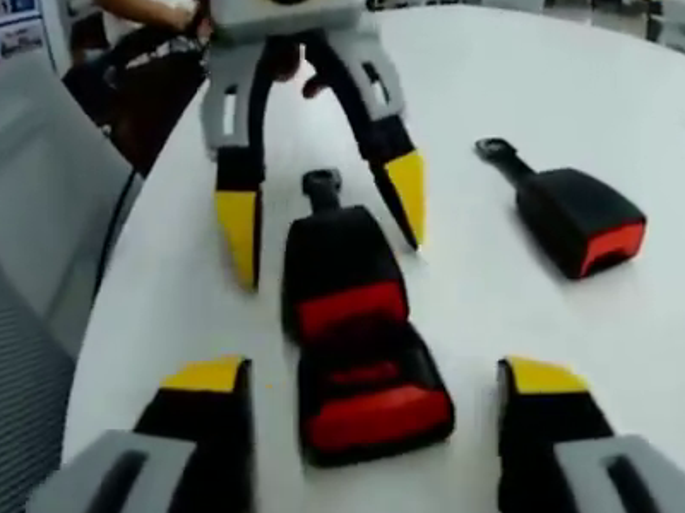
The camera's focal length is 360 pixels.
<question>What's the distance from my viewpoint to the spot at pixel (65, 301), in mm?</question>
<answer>Maybe 214 millimeters.</answer>
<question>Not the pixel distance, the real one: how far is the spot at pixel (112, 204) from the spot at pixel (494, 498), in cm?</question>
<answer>Around 35.8 centimeters.</answer>
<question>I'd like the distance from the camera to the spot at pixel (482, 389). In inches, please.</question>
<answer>Around 5.1 inches.</answer>
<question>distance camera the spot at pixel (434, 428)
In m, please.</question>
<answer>Approximately 0.104 meters.</answer>
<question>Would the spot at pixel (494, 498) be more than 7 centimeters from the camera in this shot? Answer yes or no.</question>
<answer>yes</answer>
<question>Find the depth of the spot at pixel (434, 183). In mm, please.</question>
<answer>I'd estimate 237 millimeters.</answer>
